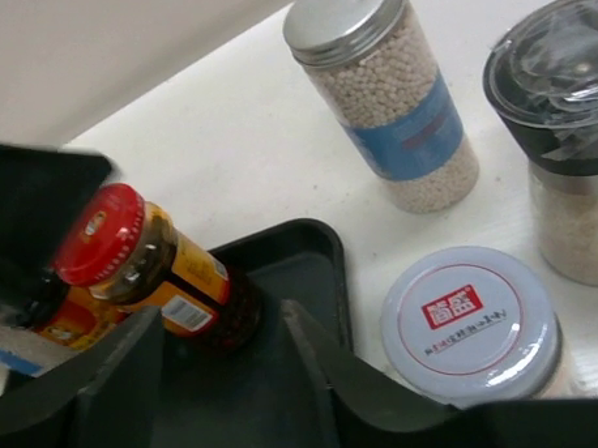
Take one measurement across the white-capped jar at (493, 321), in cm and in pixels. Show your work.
Actual size: about 6.0 cm
Edge pixels: (383, 338), (555, 312)
Size in the image = sqrt((555 - 383)^2 + (338 - 312)^2) = 174 px
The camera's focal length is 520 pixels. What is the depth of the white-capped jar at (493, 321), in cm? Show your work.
Depth = focal length * actual size / size in the image = 520 * 6.0 / 174 = 17.9 cm
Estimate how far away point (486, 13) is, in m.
0.386
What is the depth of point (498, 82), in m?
0.186
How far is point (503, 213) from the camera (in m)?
0.301
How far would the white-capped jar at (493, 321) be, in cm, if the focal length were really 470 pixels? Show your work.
Depth = focal length * actual size / size in the image = 470 * 6.0 / 174 = 16.2 cm
